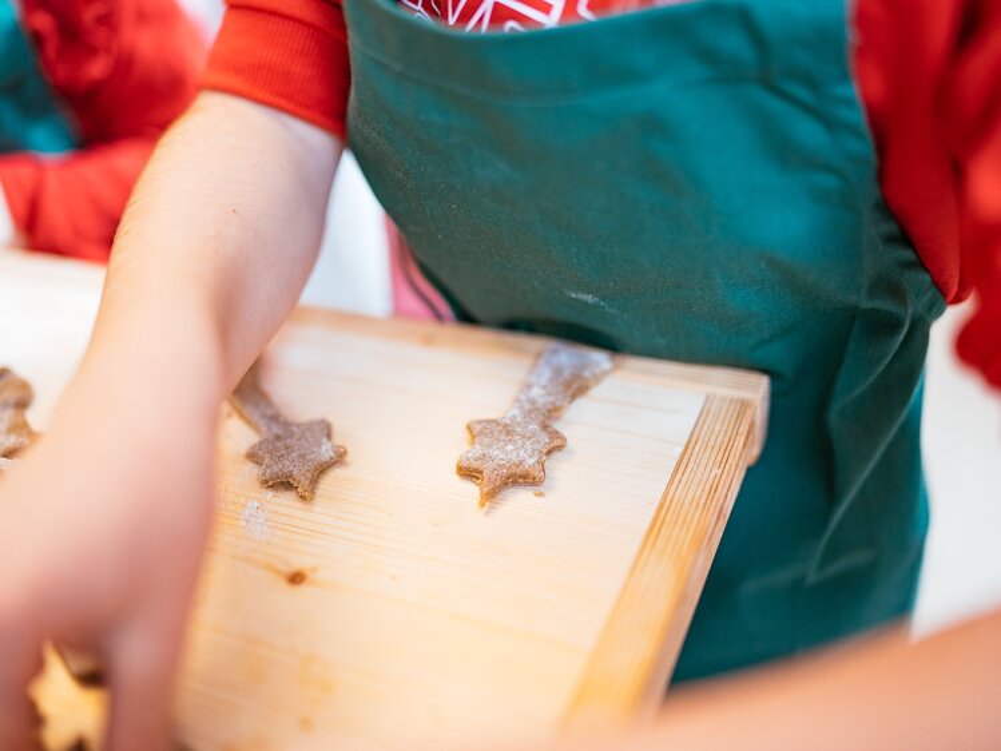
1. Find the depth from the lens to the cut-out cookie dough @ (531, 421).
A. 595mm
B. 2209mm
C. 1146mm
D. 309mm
A
